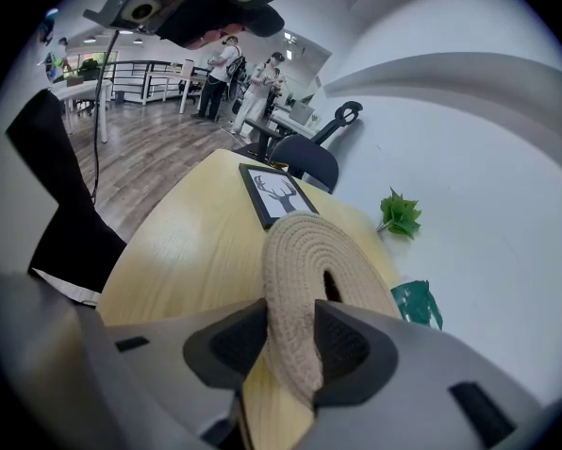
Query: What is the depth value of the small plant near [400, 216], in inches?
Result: 14.9 in
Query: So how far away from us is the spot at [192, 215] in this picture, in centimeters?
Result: 20.6 cm
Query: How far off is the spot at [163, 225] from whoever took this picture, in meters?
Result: 0.173 m
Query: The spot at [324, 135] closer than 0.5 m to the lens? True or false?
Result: false
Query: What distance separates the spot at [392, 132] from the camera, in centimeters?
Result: 53.6 cm
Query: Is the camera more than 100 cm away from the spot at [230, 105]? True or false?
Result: true
